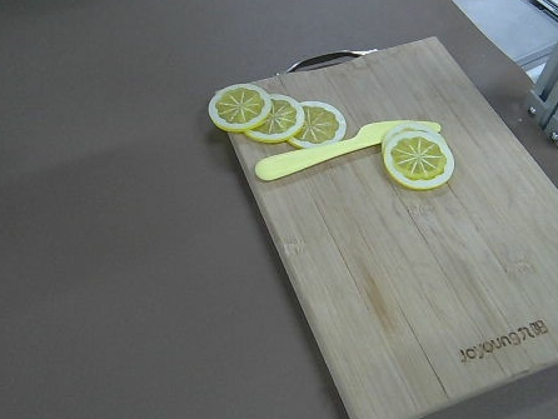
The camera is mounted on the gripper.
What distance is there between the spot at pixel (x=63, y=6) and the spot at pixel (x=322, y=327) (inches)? 18.3 in
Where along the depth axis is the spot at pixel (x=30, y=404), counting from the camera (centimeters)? 39.2 cm
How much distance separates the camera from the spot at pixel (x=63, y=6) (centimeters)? 63.4 cm
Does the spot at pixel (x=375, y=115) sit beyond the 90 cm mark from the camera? No
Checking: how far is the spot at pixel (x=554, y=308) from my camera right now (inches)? 16.7 in
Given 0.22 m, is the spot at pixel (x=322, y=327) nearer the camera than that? No
